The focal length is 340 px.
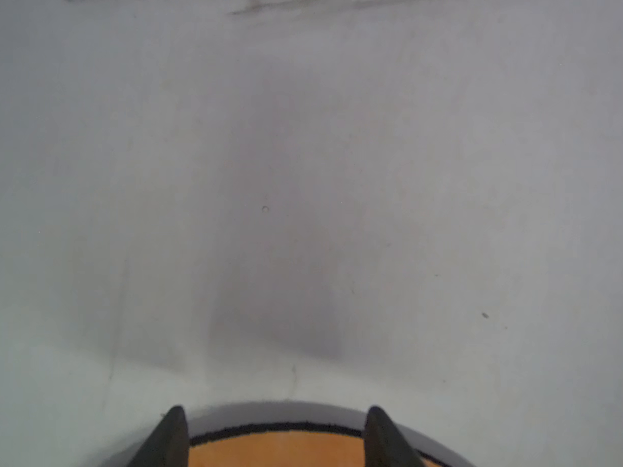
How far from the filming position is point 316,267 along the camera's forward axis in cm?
10.8

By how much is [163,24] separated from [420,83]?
0.081 m

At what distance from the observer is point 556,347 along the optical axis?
0.118 m

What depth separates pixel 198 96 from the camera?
0.334 ft

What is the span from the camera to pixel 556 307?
0.117 m

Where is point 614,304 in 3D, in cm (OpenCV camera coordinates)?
(9.8, 2.2, 12.0)

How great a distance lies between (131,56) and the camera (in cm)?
9.9

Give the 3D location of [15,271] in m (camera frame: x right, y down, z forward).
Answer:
(-0.090, 0.011, 0.096)

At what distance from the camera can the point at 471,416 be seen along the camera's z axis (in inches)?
4.53

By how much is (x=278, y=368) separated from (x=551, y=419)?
0.297 feet

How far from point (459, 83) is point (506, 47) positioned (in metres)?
0.019

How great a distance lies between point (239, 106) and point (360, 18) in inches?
1.79

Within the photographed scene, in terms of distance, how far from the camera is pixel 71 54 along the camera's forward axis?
9.7 cm

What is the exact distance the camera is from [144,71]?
10.0 centimetres

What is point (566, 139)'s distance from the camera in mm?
116

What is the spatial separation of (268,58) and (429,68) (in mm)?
51

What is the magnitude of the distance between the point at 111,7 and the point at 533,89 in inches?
5.24

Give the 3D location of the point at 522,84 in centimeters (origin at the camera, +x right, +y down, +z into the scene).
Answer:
(6.6, -4.4, 11.4)

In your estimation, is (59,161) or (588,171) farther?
(588,171)
